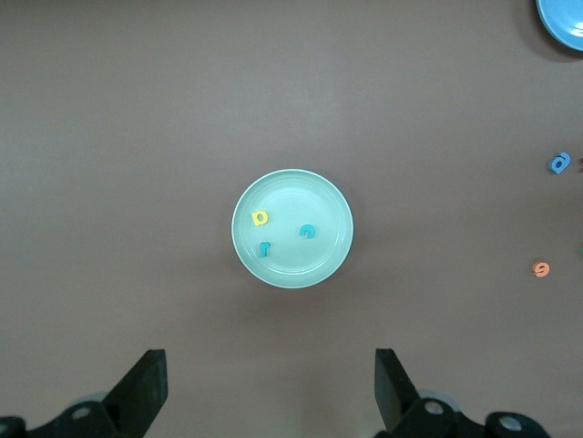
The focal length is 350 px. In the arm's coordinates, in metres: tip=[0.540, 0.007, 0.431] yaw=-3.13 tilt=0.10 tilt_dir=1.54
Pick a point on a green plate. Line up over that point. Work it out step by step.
Green plate: pixel (292, 227)
Where the gripper would land: (289, 211)
Gap right in the picture ~ 0.006 m
Gap up in the picture ~ -0.026 m
Picture right, in the arm's axes = (cos(yaw), sin(yaw)) = (cos(-3.13), sin(-3.13)) = (-1.000, -0.012)
Picture up, in the arm's axes = (-sin(yaw), cos(yaw)) = (0.012, -1.000)
Move = gap right * picture right + gap up * picture up = 0.006 * (-1.000, -0.012) + (-0.026) * (0.012, -1.000) = (-0.006, 0.026) m
New position = tip + move = (0.540, 0.007) + (-0.006, 0.026) = (0.534, 0.033) m
Distance to move = sqrt((-0.006)**2 + 0.026**2) = 0.027 m
Already lined up (within 0.02 m)? 0.027 >= 0.02, so no
